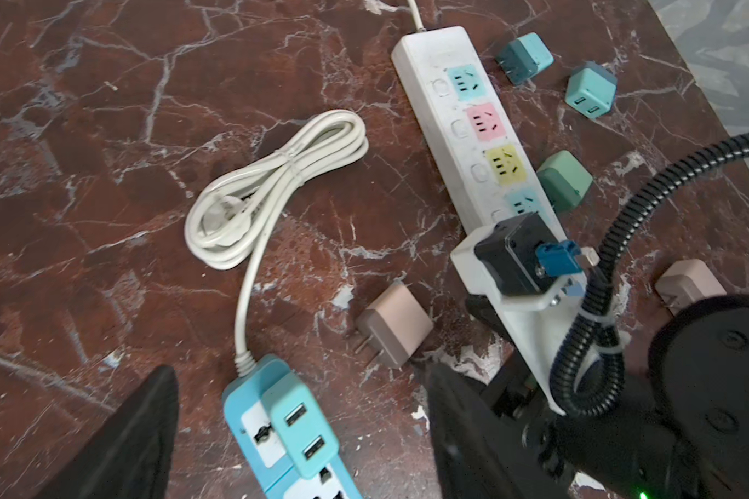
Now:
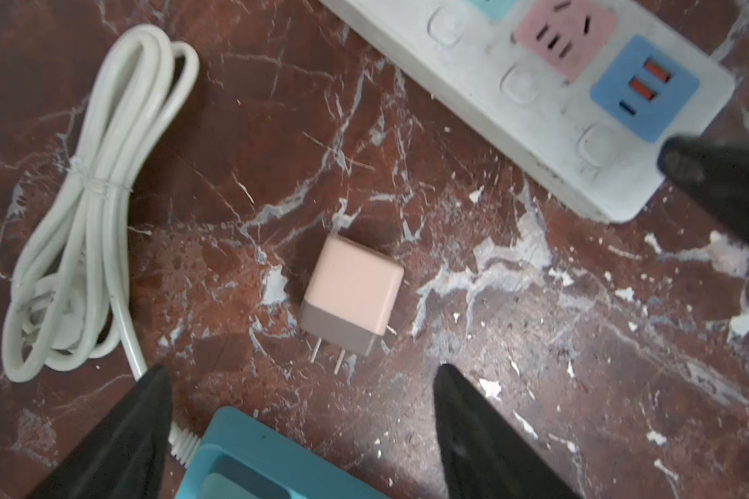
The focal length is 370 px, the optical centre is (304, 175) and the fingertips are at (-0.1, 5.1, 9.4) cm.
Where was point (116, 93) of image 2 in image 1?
[322, 132]
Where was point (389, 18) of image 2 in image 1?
[478, 199]
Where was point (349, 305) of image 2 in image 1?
[398, 328]
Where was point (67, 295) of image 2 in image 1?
[248, 215]
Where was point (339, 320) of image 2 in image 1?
[390, 332]
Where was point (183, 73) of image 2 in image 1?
[361, 148]
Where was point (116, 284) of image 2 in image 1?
[268, 230]
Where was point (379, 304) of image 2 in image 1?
[416, 337]
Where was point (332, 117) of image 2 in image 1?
[417, 224]
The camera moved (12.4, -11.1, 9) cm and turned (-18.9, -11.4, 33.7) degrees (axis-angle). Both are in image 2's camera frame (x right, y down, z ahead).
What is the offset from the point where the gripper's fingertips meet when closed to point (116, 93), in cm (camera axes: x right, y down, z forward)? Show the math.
Match in image 1: (322, 132)
Lens distortion: small
Without the rotation = (322, 132) rotated by (18.9, 11.4, -33.7) degrees = (330, -23)
Parallax in x = 330 - 116 = 214 px
Pixels from centre = 330 - 304 = 26 px
Depth = (focal length · move right - pixels from centre · move ahead) / parallax = (370 · 12.4 - 26 · 9) / 214 = (4588 - 234) / 214 = 4354 / 214 = 20.3 cm
Right of the camera ≈ -10.2 cm
Down from the camera ≈ -4.3 cm
Offset = (right, down, depth) - fingertips = (-10.2, -4.3, 20.3) - (-0.1, 5.1, 9.4) = (-10.1, -9.4, 10.9) cm
Between the fingers? no
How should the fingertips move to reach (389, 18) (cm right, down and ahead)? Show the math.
Match in image 1: (478, 199)
Lens distortion: small
Without the rotation = (478, 199) rotated by (18.9, 11.4, -33.7) degrees = (536, -74)
Parallax in x = 536 - 389 = 147 px
Pixels from centre = 536 - 304 = 232 px
Depth = (focal length · move right - pixels from centre · move ahead) / parallax = (370 · 12.4 - 232 · 9) / 147 = (4588 - 2088) / 147 = 2500 / 147 = 17.0 cm
Right of the camera ≈ 3.9 cm
Down from the camera ≈ -6.8 cm
Offset = (right, down, depth) - fingertips = (3.9, -6.8, 17.0) - (-0.1, 5.1, 9.4) = (4.0, -11.9, 7.6) cm
Between the fingers? no
